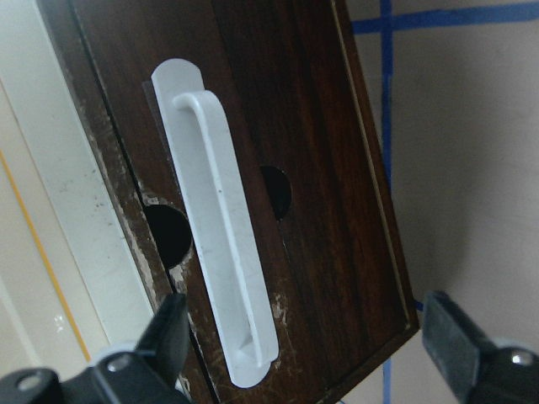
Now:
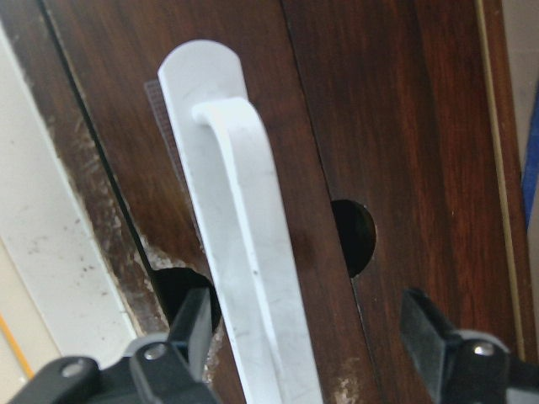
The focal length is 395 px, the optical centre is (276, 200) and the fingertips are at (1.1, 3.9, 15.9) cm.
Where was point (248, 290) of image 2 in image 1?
[212, 219]
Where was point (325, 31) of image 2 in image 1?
[250, 60]
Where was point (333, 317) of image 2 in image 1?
[267, 248]
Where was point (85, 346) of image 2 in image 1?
[95, 262]
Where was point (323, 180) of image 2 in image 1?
[254, 151]
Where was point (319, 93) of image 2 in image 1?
[249, 96]
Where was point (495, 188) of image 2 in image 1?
[366, 164]
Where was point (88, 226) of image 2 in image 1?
[102, 173]
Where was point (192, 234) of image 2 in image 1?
[172, 181]
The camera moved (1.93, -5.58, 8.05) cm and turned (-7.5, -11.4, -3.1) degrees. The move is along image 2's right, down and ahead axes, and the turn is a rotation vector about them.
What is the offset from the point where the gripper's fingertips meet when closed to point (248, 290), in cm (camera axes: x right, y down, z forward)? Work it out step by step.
Match in image 1: (212, 219)
Lens distortion: small
With the camera's turn undone = (212, 219) rotated by (7.5, 11.4, 3.1) degrees = (292, 166)
Shift in y = 166 - 290 = -124 px
Pixels from centre = 166 - 200 = -34 px
Depth = (focal length * move down - pixels from centre * move ahead) / shift = (395 * (-5.58) - (-34) * 8.05) / (-124) = (-2204.1 - (-273.7)) / (-124) = -1930.4 / (-124) = 15.6 cm
Right of the camera = (x - centre x) * depth / focal length = (248 - 276) * 15.6 / 395 = -1.1 cm
Down from the camera = (y - centre y) * depth / focal length = (290 - 200) * 15.6 / 395 = 3.6 cm
Offset = (right, down, depth) - fingertips = (-1.1, 3.6, 15.6) - (1.1, 3.9, 15.9) = (-2.2, -0.3, -0.3) cm
Would the fingertips close on that exact spot? maybe
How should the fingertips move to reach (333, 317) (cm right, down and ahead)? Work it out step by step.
Match in image 1: (267, 248)
Lens distortion: small
With the camera's turn undone = (267, 248) rotated by (7.5, 11.4, 3.1) degrees = (345, 198)
Shift in y = 198 - 317 = -119 px
Pixels from centre = 198 - 200 = -2 px
Depth = (focal length * move down - pixels from centre * move ahead) / shift = (395 * (-5.58) - (-2) * 8.05) / (-119) = (-2204.1 - (-16.1)) / (-119) = -2188 / (-119) = 18.4 cm
Right of the camera = (x - centre x) * depth / focal length = (333 - 276) * 18.4 / 395 = 2.7 cm
Down from the camera = (y - centre y) * depth / focal length = (317 - 200) * 18.4 / 395 = 5.5 cm
Offset = (right, down, depth) - fingertips = (2.7, 5.5, 18.4) - (1.1, 3.9, 15.9) = (1.6, 1.6, 2.5) cm
Would the fingertips close on that exact spot? no
